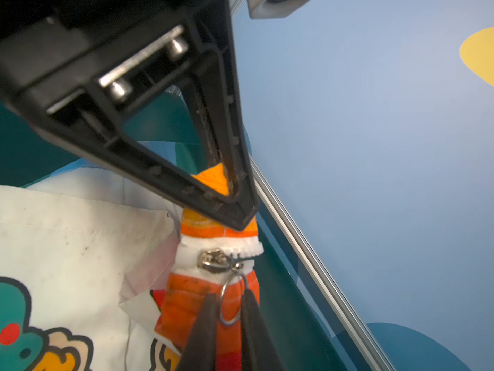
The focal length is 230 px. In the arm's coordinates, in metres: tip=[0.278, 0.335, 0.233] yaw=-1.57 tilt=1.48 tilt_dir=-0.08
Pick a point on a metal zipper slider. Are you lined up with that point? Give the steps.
Metal zipper slider: pixel (213, 259)
Spot straight below the gripper: (222, 304)
Error right in the picture: about -0.011 m
Error up in the picture: about 0.010 m
Picture right, in the arm's axes = (cos(yaw), sin(yaw)) = (cos(-1.57), sin(-1.57)) = (0.001, -1.000)
Picture up, in the arm's axes = (-sin(yaw), cos(yaw)) = (1.000, 0.001)
Move = error right * picture right + error up * picture up = -0.011 * (0.001, -1.000) + 0.010 * (1.000, 0.001) = (0.010, 0.011) m
Target = tip + move = (0.278, 0.335) + (0.010, 0.011) = (0.288, 0.346) m
Length of the move = sqrt(0.010^2 + 0.011^2) = 0.015 m
Lined up (within 0.02 m)? 0.015 < 0.02, so yes
